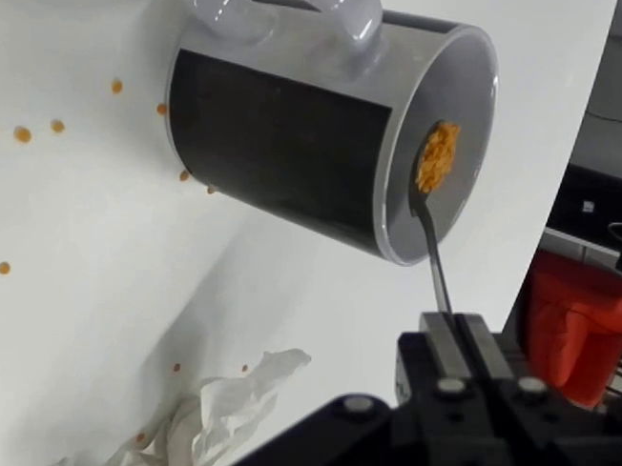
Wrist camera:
What's the depth to the dark panel at (281, 144)?
Options: 15.4 centimetres | 7.1 centimetres | 22.7 centimetres | 10.5 centimetres
=> 22.7 centimetres
Which is at less depth: the spot at (93, 307) or the spot at (318, 25)?
Options: the spot at (318, 25) | the spot at (93, 307)
=> the spot at (318, 25)
Between the spot at (187, 135) and the spot at (541, 308), which is nearer the lens?
Options: the spot at (541, 308) | the spot at (187, 135)
=> the spot at (187, 135)
which of the spot at (576, 413) and the spot at (404, 198) does the camera see from farther away
Options: the spot at (576, 413) | the spot at (404, 198)
=> the spot at (404, 198)
